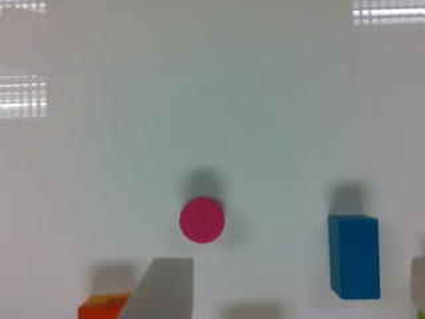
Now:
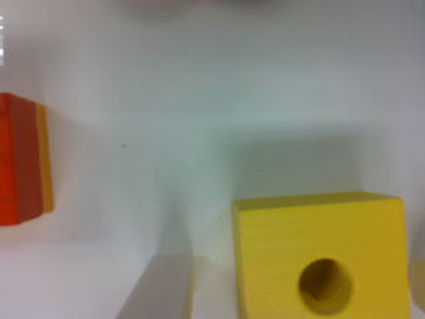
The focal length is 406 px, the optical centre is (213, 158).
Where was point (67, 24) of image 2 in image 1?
[147, 256]
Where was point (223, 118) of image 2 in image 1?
[217, 298]
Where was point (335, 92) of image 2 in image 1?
[269, 286]
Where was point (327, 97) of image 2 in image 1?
[265, 288]
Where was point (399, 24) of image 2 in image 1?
[298, 254]
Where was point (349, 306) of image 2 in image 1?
out of view
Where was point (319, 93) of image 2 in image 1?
[261, 286]
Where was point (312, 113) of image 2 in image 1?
[258, 296]
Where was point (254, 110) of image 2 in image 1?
[231, 294]
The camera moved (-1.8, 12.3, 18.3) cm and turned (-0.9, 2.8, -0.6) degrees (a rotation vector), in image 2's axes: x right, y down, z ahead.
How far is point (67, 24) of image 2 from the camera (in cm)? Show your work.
Same point in image 1: (147, 256)
Lens distortion: small
Without the rotation = (147, 256) rotated by (0.9, -2.8, 0.6) degrees = (126, 249)
Disparity in y = 249 − 24 = 225 px
Pixels from centre = 249 − 158 = 91 px
Depth = (focal length × move down − pixels from centre × move ahead) / disparity = (406 × 12.3 − 91 × 18.3) / 225 = (4993.8 − 1665.3) / 225 = 3328.5 / 225 = 14.8 cm
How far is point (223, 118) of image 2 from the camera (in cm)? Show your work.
Same point in image 1: (217, 298)
Lens distortion: small
Without the rotation = (217, 298) rotated by (0.9, -2.8, 0.6) degrees = (196, 291)
Disparity in y = 291 − 118 = 173 px
Pixels from centre = 291 − 158 = 133 px
Depth = (focal length × move down − pixels from centre × move ahead) / disparity = (406 × 12.3 − 133 × 18.3) / 173 = (4993.8 − 2433.9) / 173 = 2559.9 / 173 = 14.8 cm
